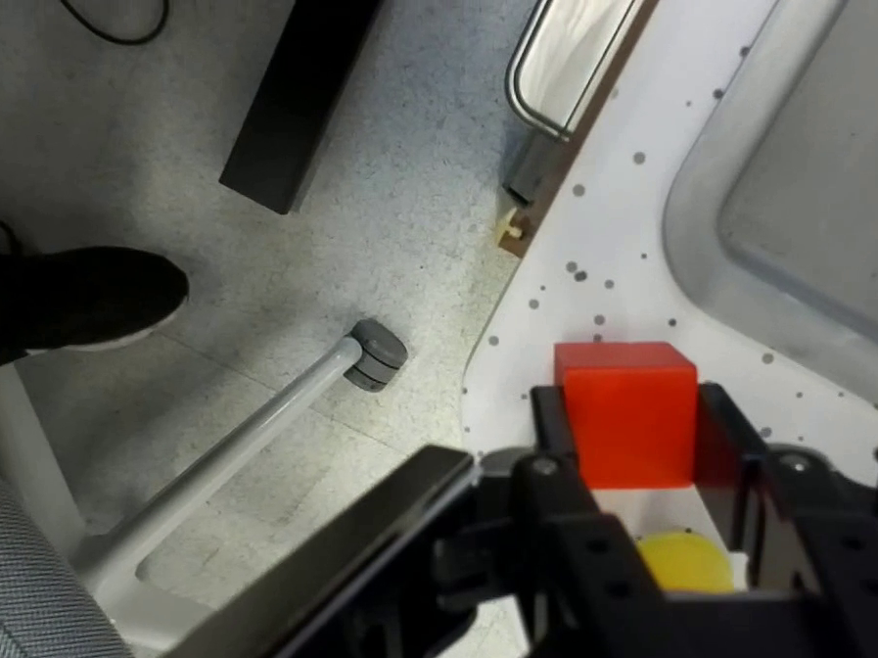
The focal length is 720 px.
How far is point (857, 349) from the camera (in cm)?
19.7
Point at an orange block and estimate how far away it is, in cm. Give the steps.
Location: (625, 380)
Edges: (625, 343), (627, 488)
Span in pixels = sqrt((627 - 625)^2 + (488 - 343)^2) = 145 px
Actual span: about 3.6 cm
Distance from the camera = focal length * actual span / span in pixels = 720 * 3.6 / 145 = 17.9 cm
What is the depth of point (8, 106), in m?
0.721
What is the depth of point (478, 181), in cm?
73.3
